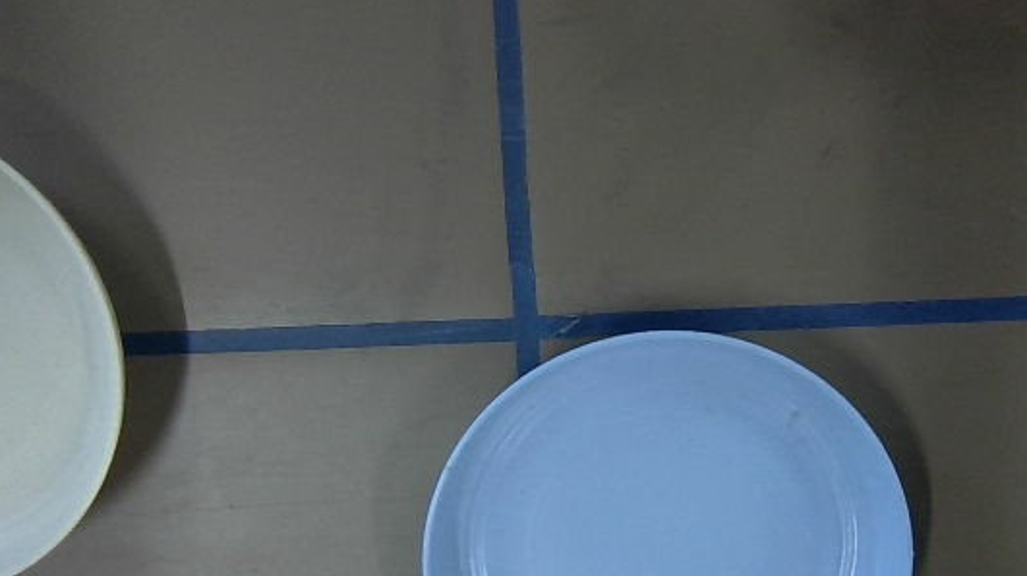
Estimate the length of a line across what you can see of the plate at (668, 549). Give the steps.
Real size ≈ 20.2 cm
Opposite edges: (424, 559), (911, 559)
Apparent size = 911 − 424 = 487 px
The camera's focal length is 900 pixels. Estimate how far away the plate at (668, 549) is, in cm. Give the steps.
Distance = focal length × real size / apparent size = 900 × 20.2 / 487 = 37.3 cm
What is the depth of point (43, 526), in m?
0.375
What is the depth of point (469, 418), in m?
0.383
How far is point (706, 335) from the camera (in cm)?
35.3
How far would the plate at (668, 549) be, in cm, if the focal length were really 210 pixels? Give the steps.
Distance = focal length × real size / apparent size = 210 × 20.2 / 487 = 8.7 cm
